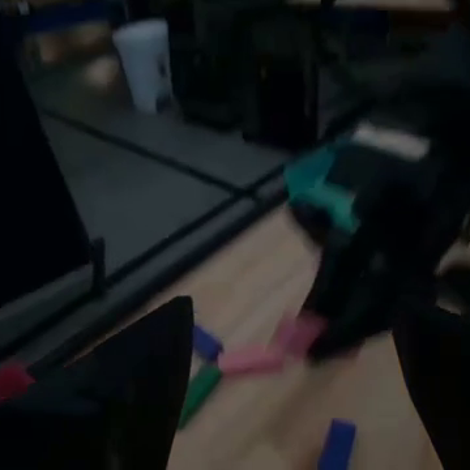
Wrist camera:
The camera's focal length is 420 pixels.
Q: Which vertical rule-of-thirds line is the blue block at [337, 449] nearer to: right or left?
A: Right
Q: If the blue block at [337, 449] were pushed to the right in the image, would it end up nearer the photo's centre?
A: No
